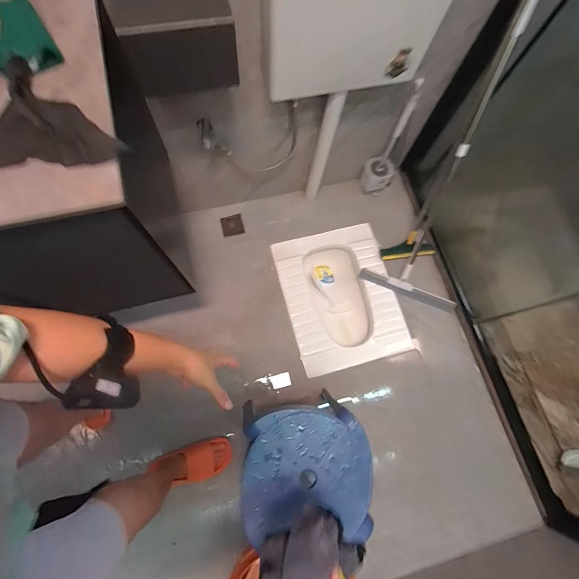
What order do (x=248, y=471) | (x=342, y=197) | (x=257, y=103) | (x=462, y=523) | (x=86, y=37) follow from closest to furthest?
(x=86, y=37) → (x=248, y=471) → (x=257, y=103) → (x=462, y=523) → (x=342, y=197)

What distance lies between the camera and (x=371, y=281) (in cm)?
126.5

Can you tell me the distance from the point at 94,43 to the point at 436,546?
152.7 centimetres

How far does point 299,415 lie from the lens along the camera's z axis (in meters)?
0.69

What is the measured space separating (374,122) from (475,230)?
664 mm

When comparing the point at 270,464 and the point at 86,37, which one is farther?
the point at 270,464

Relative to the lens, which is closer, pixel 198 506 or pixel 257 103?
pixel 257 103

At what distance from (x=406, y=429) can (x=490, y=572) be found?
43.5 centimetres

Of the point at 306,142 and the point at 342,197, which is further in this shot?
the point at 342,197

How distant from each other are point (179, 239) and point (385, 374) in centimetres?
98.5

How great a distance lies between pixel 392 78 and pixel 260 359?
3.234ft

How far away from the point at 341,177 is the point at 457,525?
134.0 centimetres

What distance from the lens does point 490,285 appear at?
1338 millimetres

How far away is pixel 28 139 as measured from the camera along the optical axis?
0.42m

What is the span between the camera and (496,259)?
133.8cm

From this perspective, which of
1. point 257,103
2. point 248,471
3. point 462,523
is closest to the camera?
point 248,471

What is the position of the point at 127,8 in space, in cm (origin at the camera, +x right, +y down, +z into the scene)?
(-32.7, -56.8, 63.1)

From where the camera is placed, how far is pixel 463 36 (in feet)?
2.85

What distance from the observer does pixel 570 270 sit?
1.24 metres

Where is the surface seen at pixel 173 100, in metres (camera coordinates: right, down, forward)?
(-0.327, -0.532, 0.880)

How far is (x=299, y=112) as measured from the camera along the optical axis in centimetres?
94.8

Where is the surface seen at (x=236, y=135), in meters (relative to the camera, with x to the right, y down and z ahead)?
(-0.172, -0.501, 1.018)

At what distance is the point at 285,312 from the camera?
1238 millimetres
